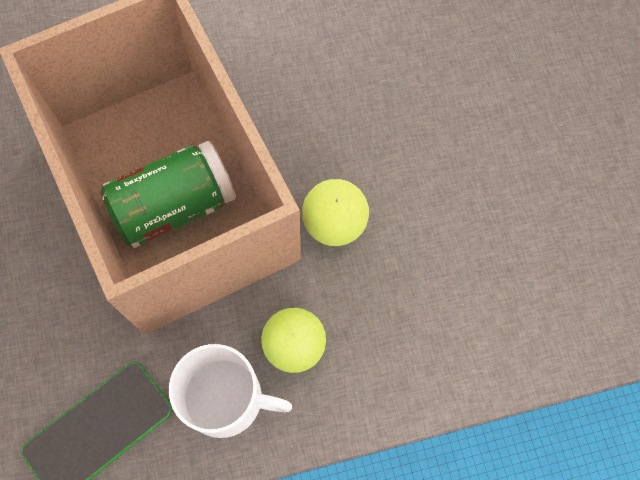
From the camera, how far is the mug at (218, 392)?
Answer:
I'd estimate 830 mm.
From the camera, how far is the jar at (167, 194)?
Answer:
I'd estimate 820 mm.
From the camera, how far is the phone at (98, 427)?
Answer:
I'd estimate 812 mm.
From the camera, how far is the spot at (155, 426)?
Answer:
I'd estimate 815 mm.
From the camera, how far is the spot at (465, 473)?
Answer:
I'd estimate 1437 mm.
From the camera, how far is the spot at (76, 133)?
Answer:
I'd estimate 927 mm.
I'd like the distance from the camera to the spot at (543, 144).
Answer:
Roughly 937 mm from the viewpoint.
